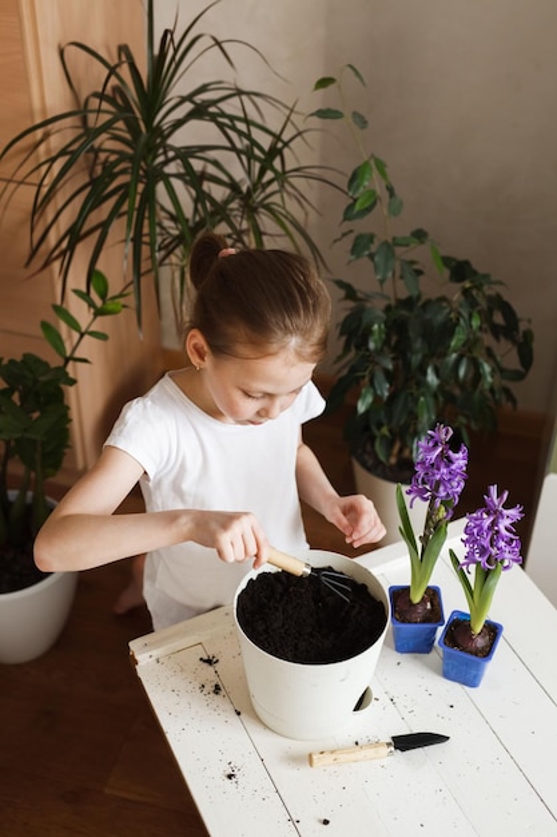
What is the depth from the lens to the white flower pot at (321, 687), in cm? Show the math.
Edge pixels: (311, 550), (311, 741)
Real size parallel to the image plane ≈ 21.9 cm
Apparent size = 741 − 550 = 191 px
Focal length ≈ 840 px
Depth = focal length × real size / apparent size = 840 × 21.9 / 191 = 96.3 cm
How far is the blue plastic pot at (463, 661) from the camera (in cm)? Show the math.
Edge pixels: (488, 619), (464, 686)
Real size parallel to the image plane ≈ 9.1 cm
Apparent size = √((488 − 464)² + (686 − 619)²) = 71 px
Depth = focal length × real size / apparent size = 840 × 9.1 / 71 = 107.7 cm
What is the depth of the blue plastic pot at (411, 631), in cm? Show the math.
Edge pixels: (407, 586), (407, 654)
Real size parallel to the image plane ≈ 9.0 cm
Apparent size = 654 − 586 = 68 px
Depth = focal length × real size / apparent size = 840 × 9.0 / 68 = 111.2 cm
